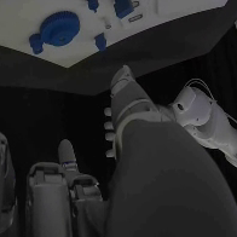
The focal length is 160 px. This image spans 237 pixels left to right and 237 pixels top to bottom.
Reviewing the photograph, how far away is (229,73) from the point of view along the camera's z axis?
4.167 feet

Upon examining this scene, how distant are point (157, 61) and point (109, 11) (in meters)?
0.407

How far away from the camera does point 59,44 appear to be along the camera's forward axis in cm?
24.5

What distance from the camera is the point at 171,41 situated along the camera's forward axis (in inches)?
17.84

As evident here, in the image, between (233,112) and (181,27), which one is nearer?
(181,27)

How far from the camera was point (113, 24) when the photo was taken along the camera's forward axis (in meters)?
0.288

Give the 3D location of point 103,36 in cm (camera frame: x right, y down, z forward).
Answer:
(-2.8, -12.7, 30.4)

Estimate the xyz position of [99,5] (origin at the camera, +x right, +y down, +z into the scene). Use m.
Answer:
(-0.026, -0.136, 0.224)

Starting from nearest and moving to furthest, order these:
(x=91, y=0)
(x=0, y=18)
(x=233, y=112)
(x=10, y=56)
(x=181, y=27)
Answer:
(x=0, y=18) → (x=91, y=0) → (x=10, y=56) → (x=181, y=27) → (x=233, y=112)

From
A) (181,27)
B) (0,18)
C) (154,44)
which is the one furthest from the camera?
(154,44)

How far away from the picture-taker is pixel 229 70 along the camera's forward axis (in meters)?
1.271

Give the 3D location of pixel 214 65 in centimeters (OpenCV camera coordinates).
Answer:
(86.5, -40.9, 132.7)

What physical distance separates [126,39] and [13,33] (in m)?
0.242

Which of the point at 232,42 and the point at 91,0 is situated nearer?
the point at 91,0

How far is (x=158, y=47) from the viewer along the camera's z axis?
0.477m

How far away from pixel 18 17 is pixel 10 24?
0.015m

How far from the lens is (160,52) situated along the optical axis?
52.7 cm

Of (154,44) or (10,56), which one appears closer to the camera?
(10,56)

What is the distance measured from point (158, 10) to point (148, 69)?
428 mm

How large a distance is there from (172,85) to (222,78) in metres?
0.496

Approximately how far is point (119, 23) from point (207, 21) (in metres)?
0.239

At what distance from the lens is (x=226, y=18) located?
35.7cm

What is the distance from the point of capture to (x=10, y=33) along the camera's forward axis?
0.190 meters
